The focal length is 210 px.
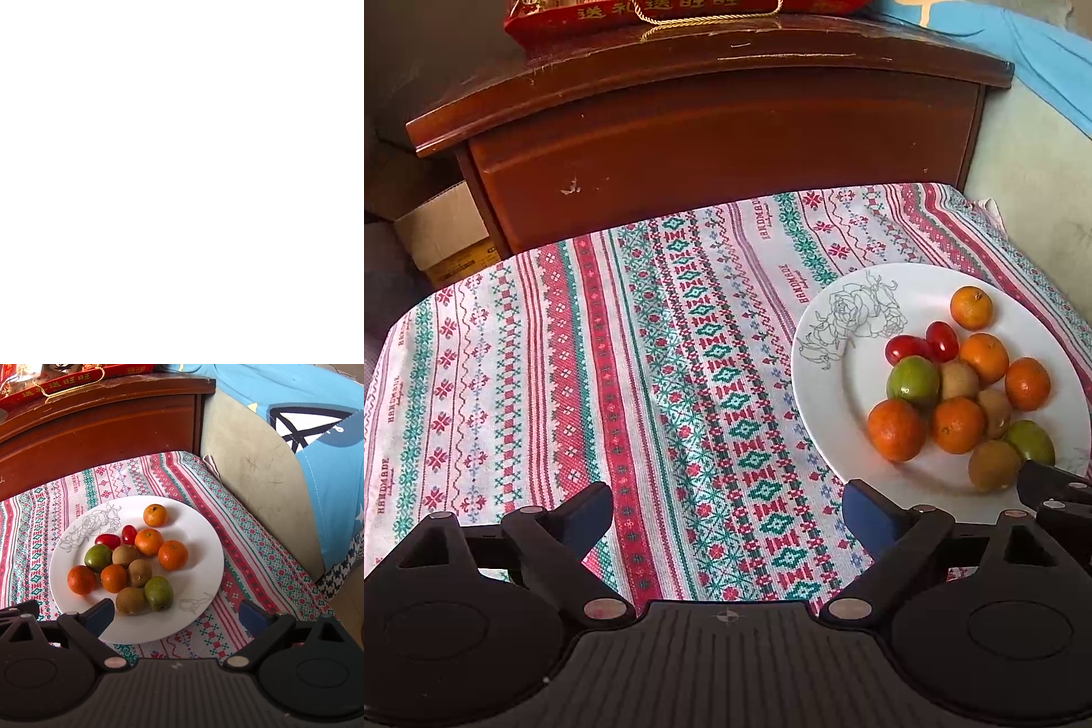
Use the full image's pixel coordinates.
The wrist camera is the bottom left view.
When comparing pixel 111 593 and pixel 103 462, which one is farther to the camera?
pixel 103 462

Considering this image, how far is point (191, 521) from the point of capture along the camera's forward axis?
0.27 m

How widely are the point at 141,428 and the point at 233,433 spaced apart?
155 millimetres

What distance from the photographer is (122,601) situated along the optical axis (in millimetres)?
184

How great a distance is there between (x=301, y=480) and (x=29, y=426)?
0.38 meters

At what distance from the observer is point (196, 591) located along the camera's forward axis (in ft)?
0.68

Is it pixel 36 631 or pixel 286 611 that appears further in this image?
pixel 286 611

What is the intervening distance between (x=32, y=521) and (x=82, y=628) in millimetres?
296

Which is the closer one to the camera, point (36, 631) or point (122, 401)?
point (36, 631)

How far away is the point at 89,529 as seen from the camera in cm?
25.8

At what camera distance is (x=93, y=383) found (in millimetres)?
306

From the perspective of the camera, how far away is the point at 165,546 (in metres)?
0.22

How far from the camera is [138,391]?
248 mm

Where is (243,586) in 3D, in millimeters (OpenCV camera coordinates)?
(68, 45, 220)

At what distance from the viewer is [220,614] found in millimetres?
202

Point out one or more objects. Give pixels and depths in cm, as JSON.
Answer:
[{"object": "bed", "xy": [332, 447], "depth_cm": 15.0}]

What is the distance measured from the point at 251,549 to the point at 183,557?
3.53 inches

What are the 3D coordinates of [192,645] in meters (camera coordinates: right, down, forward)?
(0.010, 0.094, 0.182)
